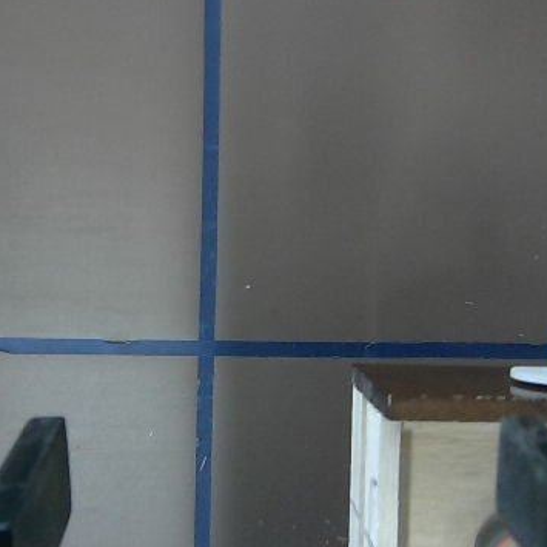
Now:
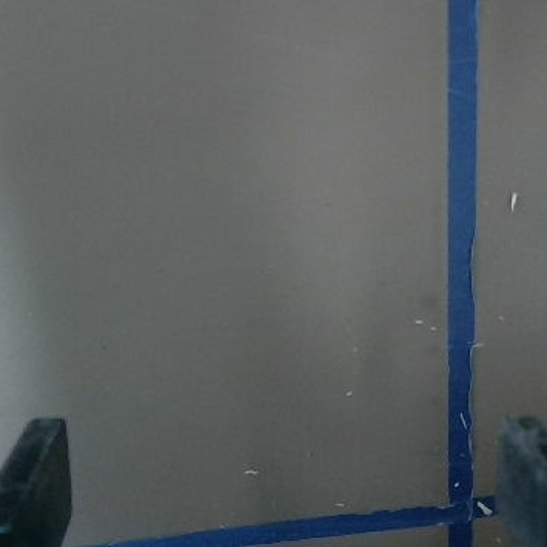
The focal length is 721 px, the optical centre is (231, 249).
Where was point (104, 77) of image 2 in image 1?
[427, 46]
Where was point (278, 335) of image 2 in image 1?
[499, 211]
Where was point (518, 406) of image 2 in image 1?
out of view
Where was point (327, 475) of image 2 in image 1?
[516, 311]
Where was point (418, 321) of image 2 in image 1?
out of view
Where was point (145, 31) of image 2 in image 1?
[454, 24]
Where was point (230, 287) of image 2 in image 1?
[476, 177]
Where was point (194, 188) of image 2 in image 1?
[465, 115]
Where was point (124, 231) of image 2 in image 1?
[421, 135]
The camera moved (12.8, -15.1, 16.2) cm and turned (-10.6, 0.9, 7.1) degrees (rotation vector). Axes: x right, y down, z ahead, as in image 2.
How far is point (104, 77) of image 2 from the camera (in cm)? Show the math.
Same point in image 1: (427, 46)
Lens distortion: small
With the camera's turn undone = (427, 46) rotated by (10.6, -0.9, -7.1) degrees = (392, -131)
Disparity in x = 392 - 104 = 288 px
Pixels from centre = 392 - 231 = 161 px
Depth = (focal length × move right - pixels from centre × move ahead) / disparity = (721 × 12.8 - 161 × 16.2) / 288 = (9228.8 - 2608.2) / 288 = 6620.6 / 288 = 23.0 cm
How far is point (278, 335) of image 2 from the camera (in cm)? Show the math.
Same point in image 1: (499, 211)
Lens distortion: small
With the camera's turn undone = (499, 211) rotated by (10.6, -0.9, -7.1) degrees = (479, 42)
Disparity in y = 42 - 335 = -293 px
Pixels from centre = 42 - 249 = -207 px
Depth = (focal length × move down - pixels from centre × move ahead) / disparity = (721 × (-15.1) - (-207) × 16.2) / (-293) = (-10887.1 - (-3353.4)) / (-293) = -7533.7 / (-293) = 25.7 cm
